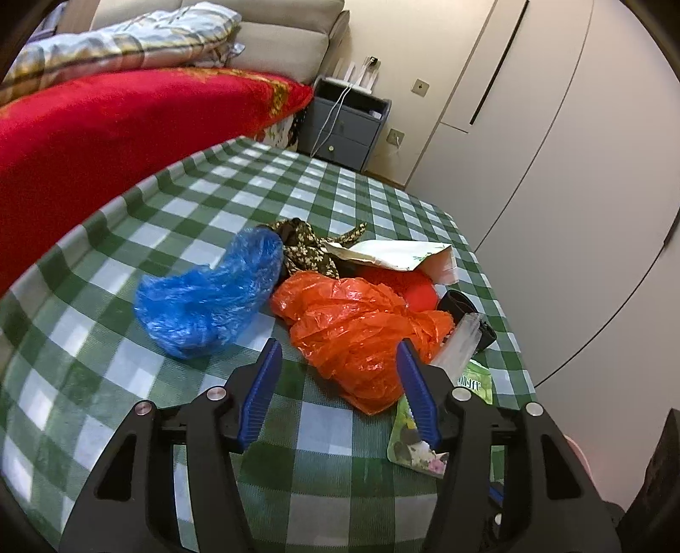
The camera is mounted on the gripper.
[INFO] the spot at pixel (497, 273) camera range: 59 centimetres.
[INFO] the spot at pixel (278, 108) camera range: 64 centimetres.
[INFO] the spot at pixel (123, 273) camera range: 15 centimetres.
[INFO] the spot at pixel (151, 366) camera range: 12 centimetres.
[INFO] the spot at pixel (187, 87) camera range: 25 centimetres.
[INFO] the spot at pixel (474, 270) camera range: 37 centimetres.
